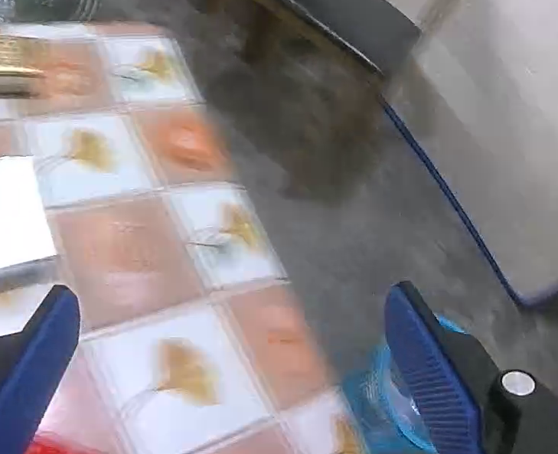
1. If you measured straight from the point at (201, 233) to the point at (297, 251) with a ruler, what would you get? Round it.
They're about 69 centimeters apart.
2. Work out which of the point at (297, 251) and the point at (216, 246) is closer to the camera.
The point at (216, 246), by the look of it.
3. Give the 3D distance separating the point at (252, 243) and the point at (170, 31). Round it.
Close to 112 centimeters.
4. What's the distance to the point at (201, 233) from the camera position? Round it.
The depth is 36 centimeters.
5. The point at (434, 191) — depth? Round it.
Roughly 140 centimeters from the viewpoint.
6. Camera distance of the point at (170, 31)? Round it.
Close to 129 centimeters.
